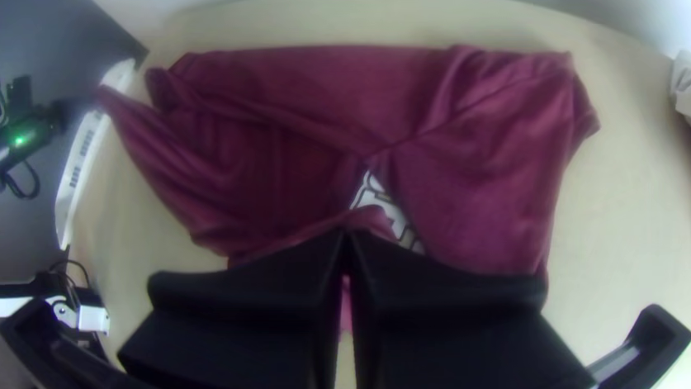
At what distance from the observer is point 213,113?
34.1 cm

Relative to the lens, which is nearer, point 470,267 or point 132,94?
point 470,267

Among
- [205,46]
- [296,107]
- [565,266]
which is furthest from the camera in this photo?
[205,46]

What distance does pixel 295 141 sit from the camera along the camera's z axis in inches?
11.39

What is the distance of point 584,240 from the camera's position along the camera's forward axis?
0.586 ft

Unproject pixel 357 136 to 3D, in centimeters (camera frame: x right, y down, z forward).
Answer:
(1.2, -5.4, 26.0)

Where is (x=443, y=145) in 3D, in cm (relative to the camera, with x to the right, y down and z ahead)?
(8.3, -4.0, 22.7)

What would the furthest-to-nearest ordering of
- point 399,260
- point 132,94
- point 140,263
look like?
point 132,94, point 140,263, point 399,260

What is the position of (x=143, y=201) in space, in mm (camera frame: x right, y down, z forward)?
(-318, 21, 366)

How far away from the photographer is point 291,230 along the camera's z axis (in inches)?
10.33

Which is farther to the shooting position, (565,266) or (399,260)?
(565,266)

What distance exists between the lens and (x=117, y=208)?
0.393m

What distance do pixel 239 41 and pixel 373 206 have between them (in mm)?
355

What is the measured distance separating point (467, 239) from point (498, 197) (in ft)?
0.133

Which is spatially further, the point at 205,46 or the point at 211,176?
the point at 205,46

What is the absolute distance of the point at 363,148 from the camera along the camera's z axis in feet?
0.836

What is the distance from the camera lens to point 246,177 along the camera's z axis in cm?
29.8

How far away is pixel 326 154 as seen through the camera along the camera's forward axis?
274 millimetres

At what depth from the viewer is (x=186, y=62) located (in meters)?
0.385

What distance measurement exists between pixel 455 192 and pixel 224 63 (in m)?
0.363

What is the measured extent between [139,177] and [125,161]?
0.294 feet

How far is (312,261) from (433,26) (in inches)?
12.71

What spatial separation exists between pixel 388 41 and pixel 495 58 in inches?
5.14
